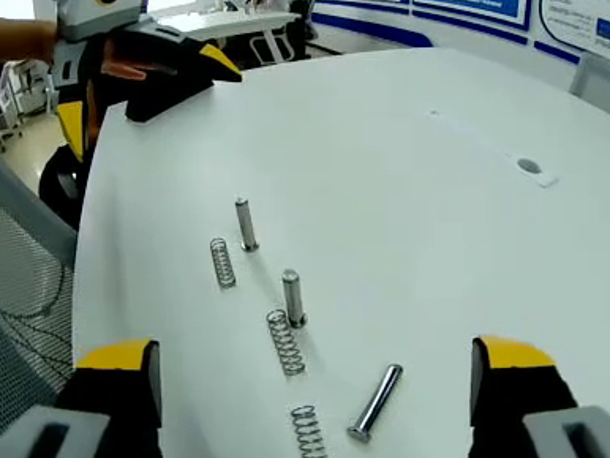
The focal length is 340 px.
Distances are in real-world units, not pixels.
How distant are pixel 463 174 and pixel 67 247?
511 millimetres

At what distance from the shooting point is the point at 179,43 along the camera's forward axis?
249 mm

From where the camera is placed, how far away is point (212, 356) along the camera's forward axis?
23.4cm

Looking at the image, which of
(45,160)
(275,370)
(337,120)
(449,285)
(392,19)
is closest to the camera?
(275,370)

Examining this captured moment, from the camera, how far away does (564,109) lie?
0.59 meters

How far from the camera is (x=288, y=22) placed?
2130 millimetres

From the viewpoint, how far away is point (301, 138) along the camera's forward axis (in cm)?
48.5

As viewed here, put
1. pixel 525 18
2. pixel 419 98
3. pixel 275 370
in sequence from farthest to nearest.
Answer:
1. pixel 525 18
2. pixel 419 98
3. pixel 275 370

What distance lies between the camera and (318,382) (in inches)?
8.49

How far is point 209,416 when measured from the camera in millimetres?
197

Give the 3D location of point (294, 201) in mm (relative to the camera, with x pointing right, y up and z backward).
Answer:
(-11, 31, -372)

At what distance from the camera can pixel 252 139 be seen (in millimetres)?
494

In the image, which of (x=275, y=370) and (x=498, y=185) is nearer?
(x=275, y=370)

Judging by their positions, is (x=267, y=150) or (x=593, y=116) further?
(x=593, y=116)

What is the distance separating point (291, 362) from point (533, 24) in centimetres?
236.0

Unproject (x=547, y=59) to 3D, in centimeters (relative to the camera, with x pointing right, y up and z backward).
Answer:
(154.9, 102.8, -149.8)

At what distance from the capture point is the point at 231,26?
1851mm

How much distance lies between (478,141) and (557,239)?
228 millimetres

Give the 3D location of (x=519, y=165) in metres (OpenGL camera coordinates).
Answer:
(0.310, 0.084, -0.406)

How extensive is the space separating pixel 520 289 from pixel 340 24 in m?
3.97

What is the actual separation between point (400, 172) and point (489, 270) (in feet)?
0.58

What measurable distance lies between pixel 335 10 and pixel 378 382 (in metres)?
4.14
